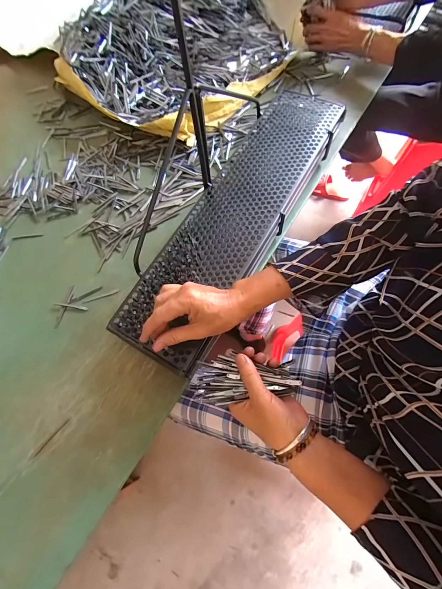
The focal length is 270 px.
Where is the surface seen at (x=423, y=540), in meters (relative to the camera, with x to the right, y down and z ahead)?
(0.189, 0.229, 0.255)

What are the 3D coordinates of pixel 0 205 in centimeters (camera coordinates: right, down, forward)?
(-49.6, -20.1, 61.6)

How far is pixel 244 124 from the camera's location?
0.650m

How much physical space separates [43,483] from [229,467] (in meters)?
0.654

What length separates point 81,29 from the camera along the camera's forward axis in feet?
2.281

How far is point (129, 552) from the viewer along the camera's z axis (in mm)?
846

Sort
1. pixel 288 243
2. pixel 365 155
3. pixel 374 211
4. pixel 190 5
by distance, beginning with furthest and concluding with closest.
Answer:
1. pixel 365 155
2. pixel 190 5
3. pixel 288 243
4. pixel 374 211

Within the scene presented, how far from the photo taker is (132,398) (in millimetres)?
427

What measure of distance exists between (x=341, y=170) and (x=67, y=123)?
3.702 ft

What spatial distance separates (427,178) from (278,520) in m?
1.019

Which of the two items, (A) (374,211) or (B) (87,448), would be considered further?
(B) (87,448)

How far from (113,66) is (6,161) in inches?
13.89

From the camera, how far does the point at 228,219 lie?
459 millimetres

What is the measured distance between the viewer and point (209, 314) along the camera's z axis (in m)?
0.323

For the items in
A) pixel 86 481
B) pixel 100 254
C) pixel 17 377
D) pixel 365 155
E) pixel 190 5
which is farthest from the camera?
pixel 365 155

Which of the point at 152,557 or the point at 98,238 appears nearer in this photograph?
the point at 98,238

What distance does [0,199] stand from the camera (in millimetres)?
622

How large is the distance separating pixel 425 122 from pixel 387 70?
185mm

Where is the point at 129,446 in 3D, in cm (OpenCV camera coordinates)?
(-13.2, 21.9, 39.6)

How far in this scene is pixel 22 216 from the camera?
59.7 cm

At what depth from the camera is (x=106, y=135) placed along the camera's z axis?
68.2 cm

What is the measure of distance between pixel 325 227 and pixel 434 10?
71.8 cm

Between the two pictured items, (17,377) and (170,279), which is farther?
(17,377)
